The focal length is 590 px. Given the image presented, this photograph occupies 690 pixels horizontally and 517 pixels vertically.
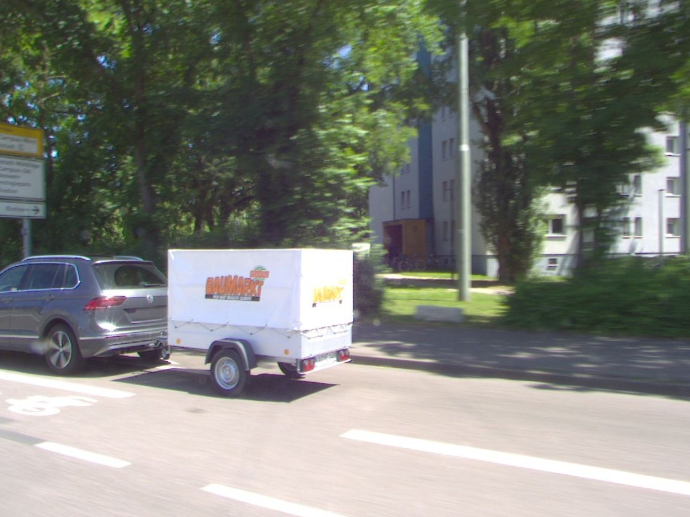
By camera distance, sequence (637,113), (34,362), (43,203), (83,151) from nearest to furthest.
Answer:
(34,362)
(637,113)
(43,203)
(83,151)

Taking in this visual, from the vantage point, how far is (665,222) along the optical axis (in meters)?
39.5

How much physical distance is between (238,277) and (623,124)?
7388 millimetres

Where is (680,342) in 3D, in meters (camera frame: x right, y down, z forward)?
(5.54, 1.33, 9.77)

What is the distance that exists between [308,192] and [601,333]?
25.9 ft

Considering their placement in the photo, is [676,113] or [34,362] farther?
[676,113]

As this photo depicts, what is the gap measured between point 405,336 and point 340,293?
179 inches

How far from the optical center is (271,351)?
6.63 meters

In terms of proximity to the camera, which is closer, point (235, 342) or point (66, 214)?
point (235, 342)

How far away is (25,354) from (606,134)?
10823mm

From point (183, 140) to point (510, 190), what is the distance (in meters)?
15.3

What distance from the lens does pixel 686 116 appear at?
1331 centimetres

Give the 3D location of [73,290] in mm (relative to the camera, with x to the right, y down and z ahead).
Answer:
(-3777, 424, 8097)

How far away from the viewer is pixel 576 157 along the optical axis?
36.0 feet

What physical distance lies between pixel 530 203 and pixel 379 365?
64.2ft

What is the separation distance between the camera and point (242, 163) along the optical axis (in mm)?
14503

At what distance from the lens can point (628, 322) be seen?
409 inches

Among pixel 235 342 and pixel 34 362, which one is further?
pixel 34 362

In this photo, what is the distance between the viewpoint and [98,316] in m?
7.76

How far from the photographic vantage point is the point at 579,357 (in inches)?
339

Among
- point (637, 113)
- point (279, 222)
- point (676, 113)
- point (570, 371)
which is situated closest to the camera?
point (570, 371)

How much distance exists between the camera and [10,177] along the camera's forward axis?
1778cm

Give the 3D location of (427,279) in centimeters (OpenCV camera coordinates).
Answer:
(462, 111, 3301)
